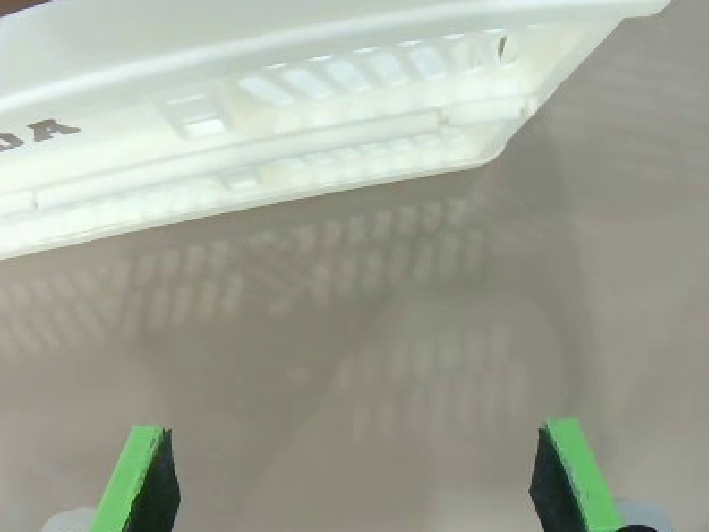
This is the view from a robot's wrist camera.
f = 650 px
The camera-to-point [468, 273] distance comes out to 0.282 m.
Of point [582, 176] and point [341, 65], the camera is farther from point [582, 176].
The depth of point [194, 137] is 0.179 m.
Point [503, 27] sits 0.126 m from the camera.
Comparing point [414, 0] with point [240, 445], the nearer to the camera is point [414, 0].
